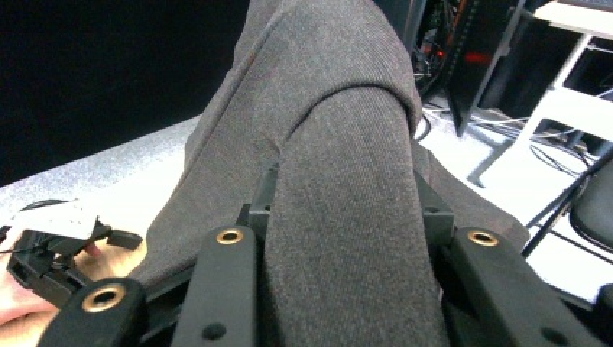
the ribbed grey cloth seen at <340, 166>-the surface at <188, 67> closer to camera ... ribbed grey cloth seen at <340, 166>
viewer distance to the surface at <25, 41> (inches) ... 35.7
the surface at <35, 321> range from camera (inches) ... 13.6
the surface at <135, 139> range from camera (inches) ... 51.5
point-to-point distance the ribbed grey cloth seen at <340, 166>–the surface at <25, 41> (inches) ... 48.5
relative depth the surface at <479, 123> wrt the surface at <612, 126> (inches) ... 21.4
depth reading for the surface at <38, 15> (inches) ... 35.3
